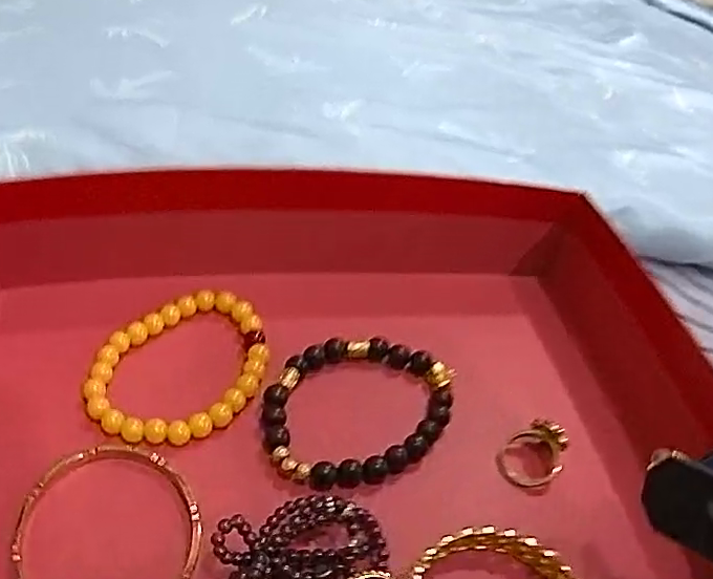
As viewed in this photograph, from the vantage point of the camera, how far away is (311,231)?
245mm

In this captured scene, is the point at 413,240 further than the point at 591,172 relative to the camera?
No

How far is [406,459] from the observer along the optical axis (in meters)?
0.19

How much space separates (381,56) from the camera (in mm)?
383

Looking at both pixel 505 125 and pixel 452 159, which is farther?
pixel 505 125

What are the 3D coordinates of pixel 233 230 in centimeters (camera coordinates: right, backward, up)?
(-4.5, -23.7, 2.3)

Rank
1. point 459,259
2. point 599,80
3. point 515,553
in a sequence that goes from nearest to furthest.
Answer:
point 515,553, point 459,259, point 599,80

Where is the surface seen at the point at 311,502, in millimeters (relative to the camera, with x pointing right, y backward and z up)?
(-13, -171, -59)

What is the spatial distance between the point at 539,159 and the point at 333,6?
0.23 m

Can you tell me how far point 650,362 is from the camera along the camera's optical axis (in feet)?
0.71

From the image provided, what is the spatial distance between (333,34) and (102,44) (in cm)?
14.5

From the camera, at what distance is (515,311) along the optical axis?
0.26 meters

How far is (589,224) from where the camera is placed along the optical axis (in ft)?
0.83

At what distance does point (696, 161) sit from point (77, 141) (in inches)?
14.47

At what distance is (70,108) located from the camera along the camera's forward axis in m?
0.27

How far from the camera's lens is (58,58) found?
317 mm

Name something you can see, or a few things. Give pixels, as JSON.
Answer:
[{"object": "yellow bead bracelet", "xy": [175, 381]}, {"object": "thin gold bangle", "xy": [107, 559]}, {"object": "dark bead bracelet", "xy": [359, 414]}, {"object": "small gold ring", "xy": [534, 454]}, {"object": "tangled purple bead string", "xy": [285, 570]}]
